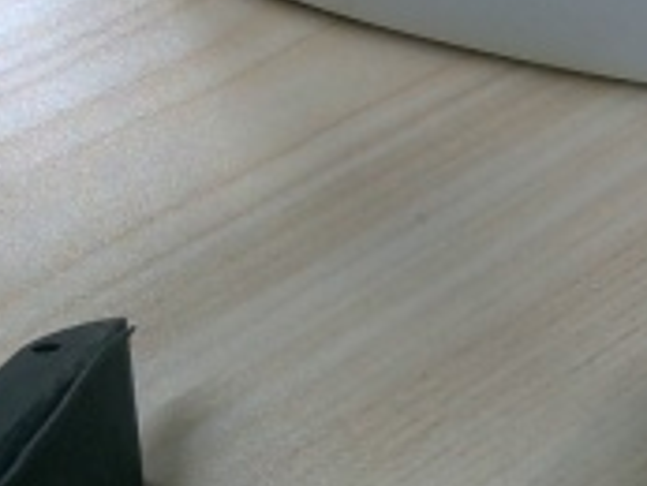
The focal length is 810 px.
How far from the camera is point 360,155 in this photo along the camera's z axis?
0.15 meters

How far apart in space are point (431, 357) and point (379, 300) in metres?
0.01

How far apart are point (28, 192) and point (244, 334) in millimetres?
52

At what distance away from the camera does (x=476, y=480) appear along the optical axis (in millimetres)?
123

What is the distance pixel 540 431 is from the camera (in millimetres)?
126

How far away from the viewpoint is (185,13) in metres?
0.18

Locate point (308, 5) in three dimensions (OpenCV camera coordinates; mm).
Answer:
(-3, -51, 181)

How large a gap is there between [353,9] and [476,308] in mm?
71

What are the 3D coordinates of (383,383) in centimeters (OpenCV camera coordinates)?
(1.0, 2.3, 13.3)

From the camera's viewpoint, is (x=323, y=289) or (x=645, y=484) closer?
(x=645, y=484)

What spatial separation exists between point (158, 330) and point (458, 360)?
5.1 cm

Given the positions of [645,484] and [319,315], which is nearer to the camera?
[645,484]

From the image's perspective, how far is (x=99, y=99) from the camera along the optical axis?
16.8 centimetres

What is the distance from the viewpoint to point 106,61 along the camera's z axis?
0.17m

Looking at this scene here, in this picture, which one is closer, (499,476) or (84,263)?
(499,476)

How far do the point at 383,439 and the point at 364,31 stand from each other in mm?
91

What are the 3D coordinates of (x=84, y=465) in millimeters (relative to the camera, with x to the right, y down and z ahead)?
(-25, 23, 84)

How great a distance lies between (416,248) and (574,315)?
0.03 meters

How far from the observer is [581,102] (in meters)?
0.16

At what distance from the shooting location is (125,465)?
3.70 inches

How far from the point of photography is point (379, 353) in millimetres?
136
